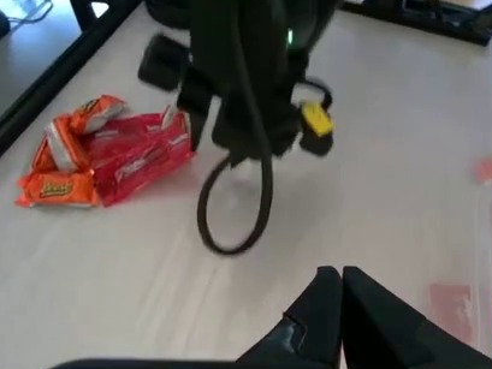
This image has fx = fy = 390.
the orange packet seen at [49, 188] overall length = 7.2 centimeters
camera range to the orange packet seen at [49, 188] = 39.0 centimeters
